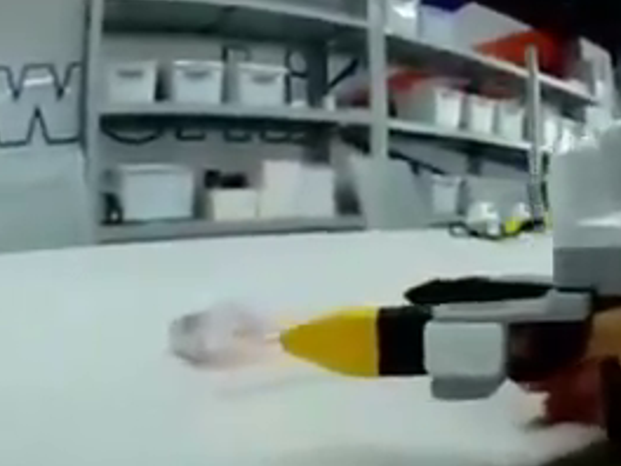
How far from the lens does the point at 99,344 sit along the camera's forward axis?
357 millimetres

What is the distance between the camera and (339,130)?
3.160m

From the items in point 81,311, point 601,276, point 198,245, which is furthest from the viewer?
point 198,245

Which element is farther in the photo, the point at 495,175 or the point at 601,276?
the point at 495,175

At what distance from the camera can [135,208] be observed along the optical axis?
232.3cm

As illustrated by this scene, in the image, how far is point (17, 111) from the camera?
2288mm

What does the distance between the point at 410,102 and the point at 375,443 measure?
10.357 ft

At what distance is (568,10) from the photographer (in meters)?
4.015

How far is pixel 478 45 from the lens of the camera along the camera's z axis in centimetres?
394.8

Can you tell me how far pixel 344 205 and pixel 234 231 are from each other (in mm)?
686

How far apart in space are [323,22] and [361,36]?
14.16 inches

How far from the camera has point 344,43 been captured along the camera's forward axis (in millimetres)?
3076

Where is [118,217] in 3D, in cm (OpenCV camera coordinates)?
(-93.1, -8.7, 233.2)

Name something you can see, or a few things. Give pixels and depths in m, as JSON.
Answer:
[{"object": "bag", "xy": [212, 340], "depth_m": 0.338}]

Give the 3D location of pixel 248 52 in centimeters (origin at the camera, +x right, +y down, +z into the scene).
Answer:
(-36.9, -113.6, 300.2)

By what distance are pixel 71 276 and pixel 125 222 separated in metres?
1.757

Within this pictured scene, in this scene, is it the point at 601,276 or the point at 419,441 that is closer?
the point at 601,276

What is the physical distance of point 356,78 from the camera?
132.40 inches
